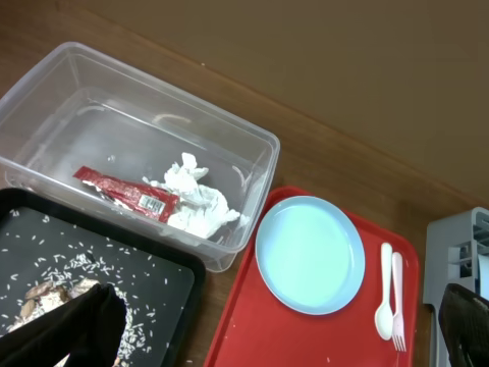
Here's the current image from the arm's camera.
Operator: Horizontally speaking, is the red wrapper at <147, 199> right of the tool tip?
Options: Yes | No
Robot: No
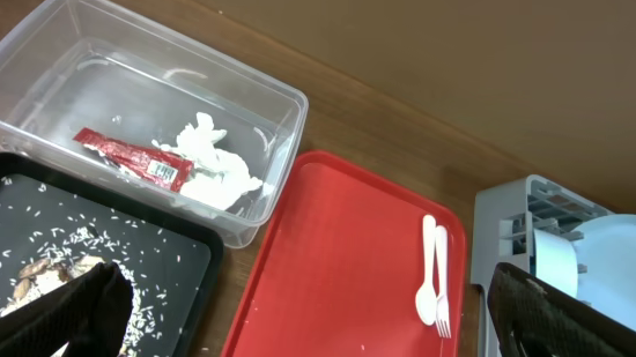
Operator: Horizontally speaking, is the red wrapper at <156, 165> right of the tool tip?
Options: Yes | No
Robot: No
